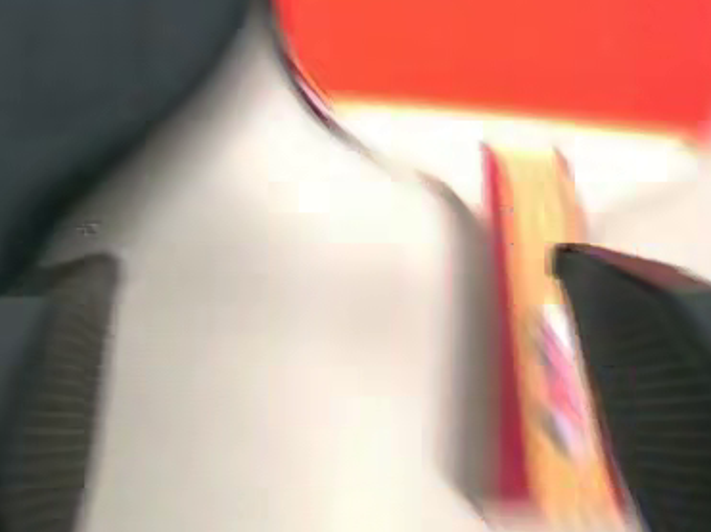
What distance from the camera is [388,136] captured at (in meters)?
0.244

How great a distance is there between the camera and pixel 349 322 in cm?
23.4

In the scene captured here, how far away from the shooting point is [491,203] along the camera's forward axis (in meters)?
0.238

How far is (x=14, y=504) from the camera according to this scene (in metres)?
0.065

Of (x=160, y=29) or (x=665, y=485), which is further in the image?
(x=160, y=29)

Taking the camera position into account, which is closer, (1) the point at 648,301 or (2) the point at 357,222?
(1) the point at 648,301

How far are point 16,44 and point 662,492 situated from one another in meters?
0.223

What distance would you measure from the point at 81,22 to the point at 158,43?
0.088 feet

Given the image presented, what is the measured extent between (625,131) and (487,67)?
4.9cm

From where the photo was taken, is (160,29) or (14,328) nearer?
(14,328)

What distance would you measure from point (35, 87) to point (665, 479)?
20.9 cm

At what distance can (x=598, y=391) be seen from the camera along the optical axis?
0.102 meters

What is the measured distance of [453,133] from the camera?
24.8 cm

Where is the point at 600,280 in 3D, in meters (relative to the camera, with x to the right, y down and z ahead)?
(0.031, 0.002, 0.100)

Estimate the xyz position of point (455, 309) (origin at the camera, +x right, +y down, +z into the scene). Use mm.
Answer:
(30, 13, 240)

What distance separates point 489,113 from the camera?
252 millimetres

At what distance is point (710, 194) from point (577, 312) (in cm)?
17.9

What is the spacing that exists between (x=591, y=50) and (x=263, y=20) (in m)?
0.114

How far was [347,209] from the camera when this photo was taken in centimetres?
24.4

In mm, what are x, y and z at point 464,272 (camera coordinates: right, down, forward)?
(33, 2, 243)

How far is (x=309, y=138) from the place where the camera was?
0.248 metres
